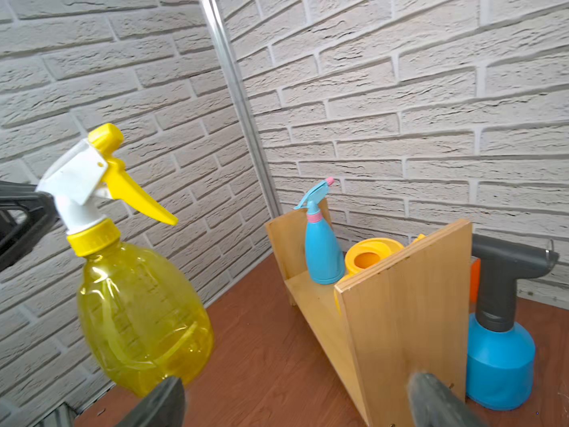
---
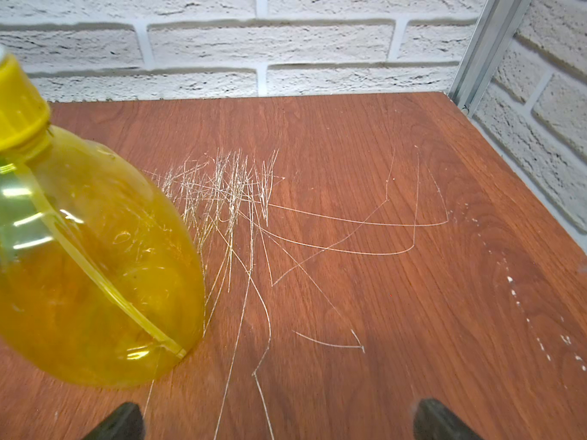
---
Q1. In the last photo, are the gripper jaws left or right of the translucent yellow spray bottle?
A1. right

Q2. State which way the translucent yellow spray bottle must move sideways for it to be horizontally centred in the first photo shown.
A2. right

